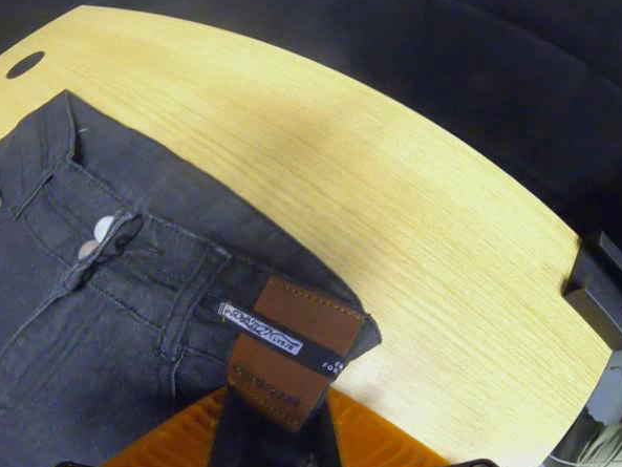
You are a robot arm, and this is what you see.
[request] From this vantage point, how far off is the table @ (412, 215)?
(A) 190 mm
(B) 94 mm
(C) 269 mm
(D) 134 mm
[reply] A
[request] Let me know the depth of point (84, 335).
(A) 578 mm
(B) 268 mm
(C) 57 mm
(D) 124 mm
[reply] D
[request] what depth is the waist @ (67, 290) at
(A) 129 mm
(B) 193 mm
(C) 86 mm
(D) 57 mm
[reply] A
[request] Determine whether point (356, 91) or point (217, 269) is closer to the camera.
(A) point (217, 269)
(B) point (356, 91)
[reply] A
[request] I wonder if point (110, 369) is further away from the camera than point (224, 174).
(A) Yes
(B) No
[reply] B
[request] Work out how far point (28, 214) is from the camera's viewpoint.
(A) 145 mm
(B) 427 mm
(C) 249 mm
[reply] A
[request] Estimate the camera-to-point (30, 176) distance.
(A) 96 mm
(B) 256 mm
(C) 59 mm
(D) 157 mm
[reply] D
